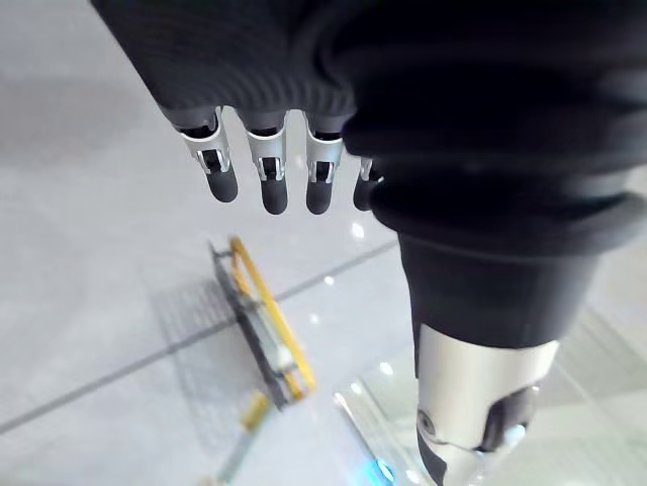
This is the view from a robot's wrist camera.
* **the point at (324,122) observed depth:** 16.1cm
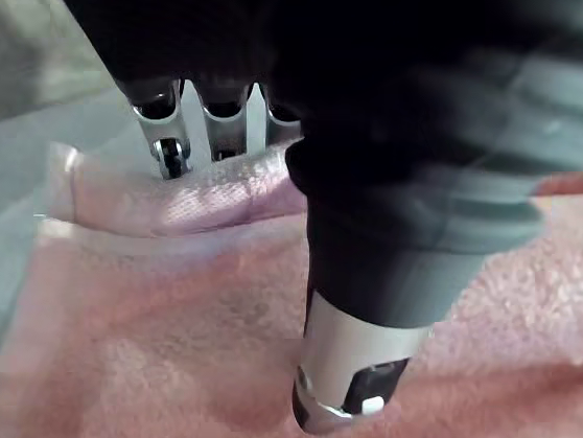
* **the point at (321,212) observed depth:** 6.3cm
